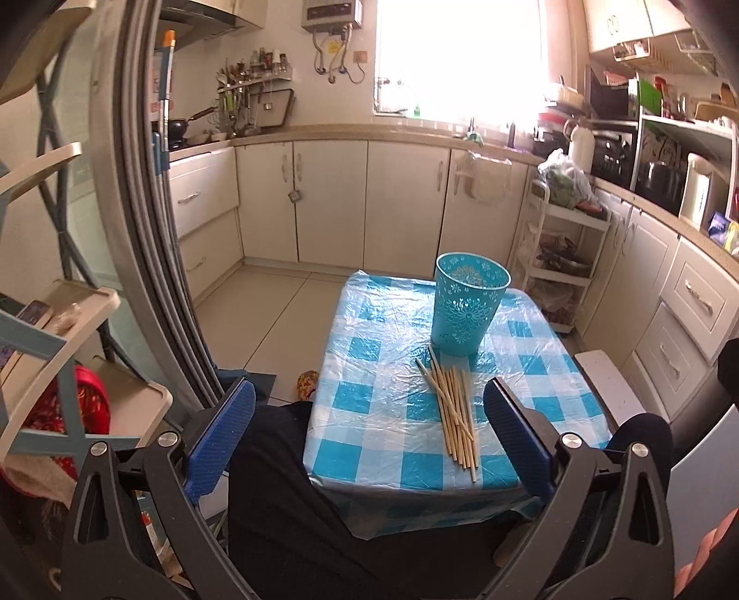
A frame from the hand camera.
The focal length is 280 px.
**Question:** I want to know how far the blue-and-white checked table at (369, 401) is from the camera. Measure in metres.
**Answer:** 0.413 metres

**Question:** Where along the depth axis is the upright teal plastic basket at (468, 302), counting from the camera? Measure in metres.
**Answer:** 0.430 metres

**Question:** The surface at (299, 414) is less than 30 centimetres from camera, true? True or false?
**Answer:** False

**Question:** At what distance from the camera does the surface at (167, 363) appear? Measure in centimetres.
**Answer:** 37.6 centimetres

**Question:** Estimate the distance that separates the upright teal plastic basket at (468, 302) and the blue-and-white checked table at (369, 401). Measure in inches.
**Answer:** 8.6 inches

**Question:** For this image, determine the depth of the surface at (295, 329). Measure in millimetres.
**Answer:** 1192 millimetres

